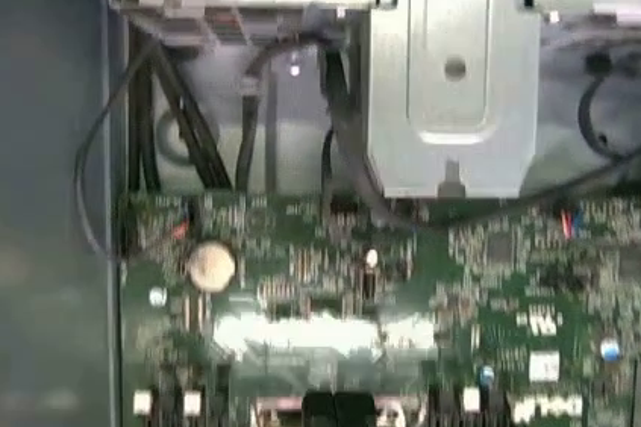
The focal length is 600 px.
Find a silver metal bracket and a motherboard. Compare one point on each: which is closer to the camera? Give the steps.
Silver metal bracket: pixel (450, 56), depth ≈ 17.1 cm
Motherboard: pixel (572, 349), depth ≈ 26.6 cm
Depths: 17.1 < 26.6
Answer: silver metal bracket
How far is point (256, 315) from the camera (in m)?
0.263
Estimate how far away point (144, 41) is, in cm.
24.5
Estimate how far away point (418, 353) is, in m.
0.266
